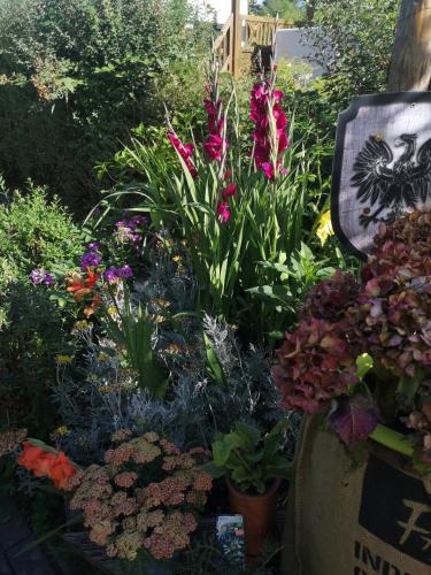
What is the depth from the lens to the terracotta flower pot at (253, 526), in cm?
173.6
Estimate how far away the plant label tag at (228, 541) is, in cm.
166.0
